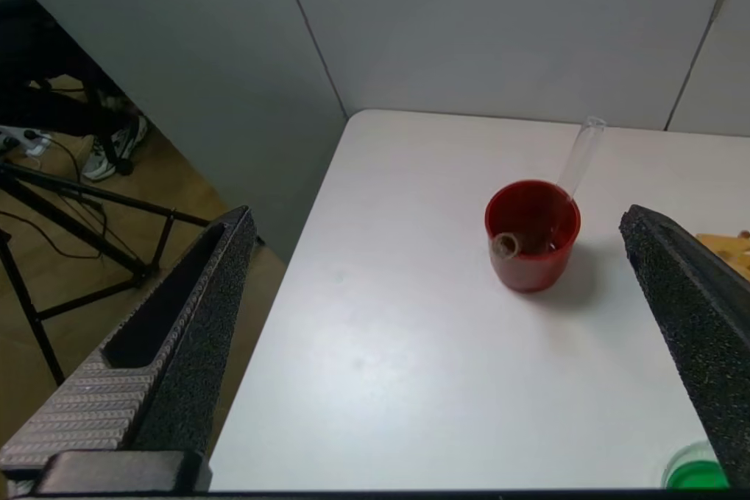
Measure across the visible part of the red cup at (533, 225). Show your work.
True size ~ 10.3 cm
Edge pixels: (526, 180), (543, 289)
Size in the image = sqrt((543 - 526)**2 + (289 - 180)**2) = 110 px
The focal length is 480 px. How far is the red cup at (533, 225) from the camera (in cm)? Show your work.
Depth = focal length * true size / size in the image = 480 * 10.3 / 110 = 44.9 cm
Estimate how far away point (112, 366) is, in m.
0.07
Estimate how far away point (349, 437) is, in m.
0.45
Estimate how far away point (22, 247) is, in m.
1.75
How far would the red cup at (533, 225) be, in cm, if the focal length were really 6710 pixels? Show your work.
Depth = focal length * true size / size in the image = 6710 * 10.3 / 110 = 628.3 cm
